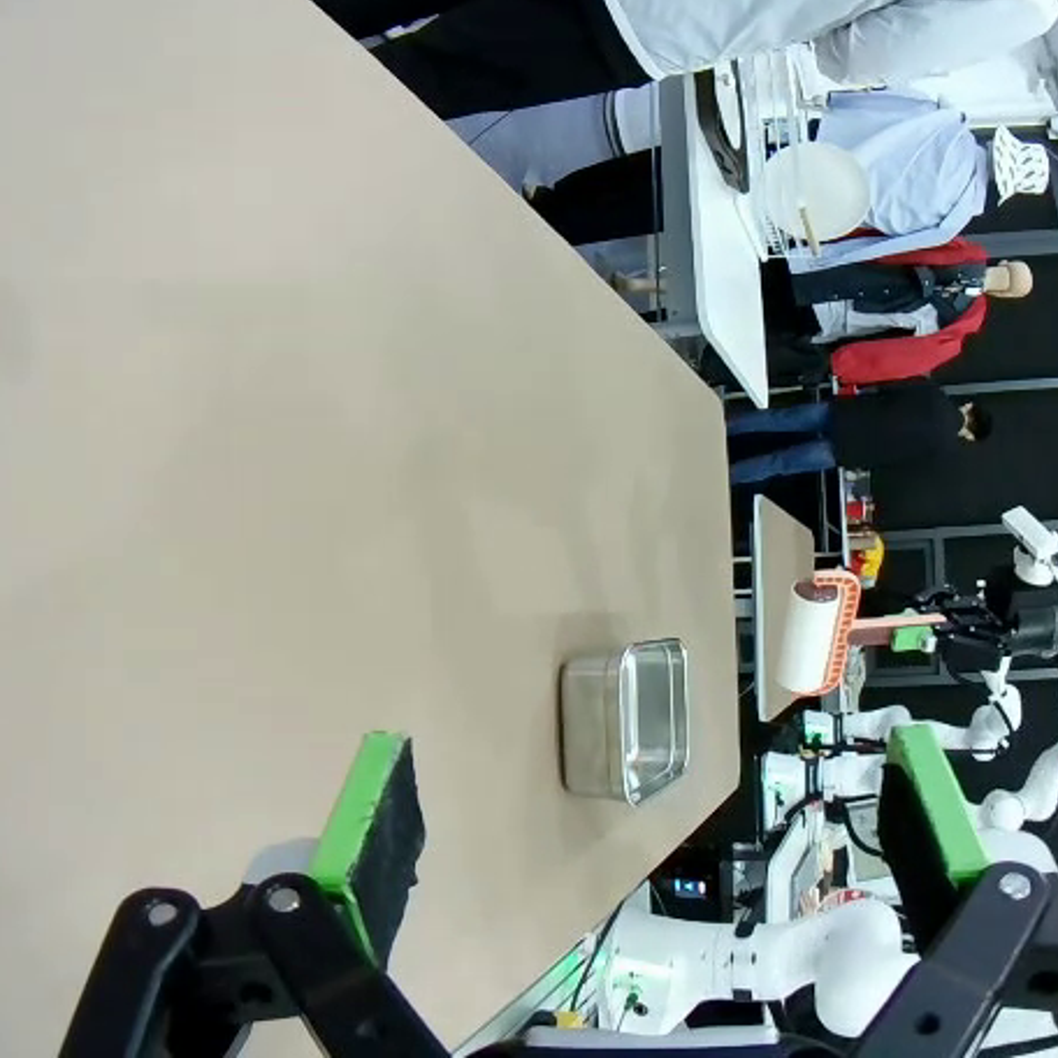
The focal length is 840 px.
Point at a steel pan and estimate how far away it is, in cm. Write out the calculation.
Position in the image: (627, 720)
Edge pixels: (622, 648), (622, 801)
Size in the image = 801 − 648 = 153 px
Actual size ≈ 11.4 cm
Distance = focal length × actual size ÷ size in the image = 840 × 11.4 ÷ 153 = 62.6 cm
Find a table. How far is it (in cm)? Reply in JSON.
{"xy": [179, 409], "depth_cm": 30.3}
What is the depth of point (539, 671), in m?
0.605
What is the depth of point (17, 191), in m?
0.222
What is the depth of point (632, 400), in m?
0.850
